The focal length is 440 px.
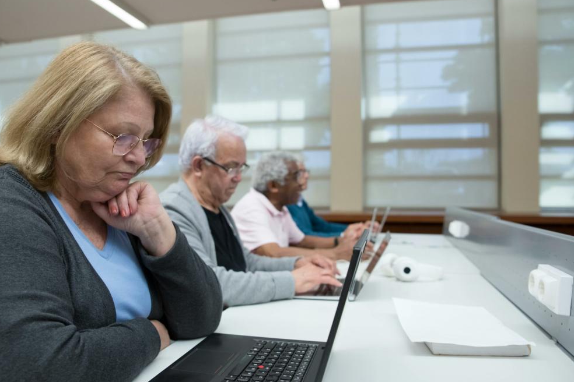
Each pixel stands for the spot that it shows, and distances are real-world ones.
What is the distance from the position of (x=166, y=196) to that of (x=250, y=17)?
15.8 feet

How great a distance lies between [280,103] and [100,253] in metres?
5.03

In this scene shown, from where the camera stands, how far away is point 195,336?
111 centimetres

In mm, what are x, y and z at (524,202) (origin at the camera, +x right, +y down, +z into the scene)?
(2689, 129, 5040)

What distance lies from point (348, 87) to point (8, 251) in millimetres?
5011

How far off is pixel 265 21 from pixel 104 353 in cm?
572

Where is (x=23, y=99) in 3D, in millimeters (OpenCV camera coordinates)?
(-558, -194, 911)

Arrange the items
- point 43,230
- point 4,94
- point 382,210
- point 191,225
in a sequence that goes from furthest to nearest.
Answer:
1. point 4,94
2. point 382,210
3. point 191,225
4. point 43,230

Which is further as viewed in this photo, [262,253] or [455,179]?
[455,179]

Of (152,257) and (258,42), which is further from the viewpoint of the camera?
(258,42)

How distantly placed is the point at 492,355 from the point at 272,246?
155cm

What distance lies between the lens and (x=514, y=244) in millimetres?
1515

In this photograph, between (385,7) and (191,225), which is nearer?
(191,225)

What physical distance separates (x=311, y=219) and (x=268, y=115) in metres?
2.11

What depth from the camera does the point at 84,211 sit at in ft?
3.31

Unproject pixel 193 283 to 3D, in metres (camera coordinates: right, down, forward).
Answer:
(-0.23, 0.23, 1.07)

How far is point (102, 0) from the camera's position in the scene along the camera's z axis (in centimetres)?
376

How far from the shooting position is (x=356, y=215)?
16.4 ft

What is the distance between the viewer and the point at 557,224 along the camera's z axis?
4.55 meters

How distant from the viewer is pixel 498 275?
1.72m

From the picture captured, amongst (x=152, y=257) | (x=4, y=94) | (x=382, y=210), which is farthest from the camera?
(x=4, y=94)

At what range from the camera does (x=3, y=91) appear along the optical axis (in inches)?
272

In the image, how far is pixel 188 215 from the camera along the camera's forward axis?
158cm
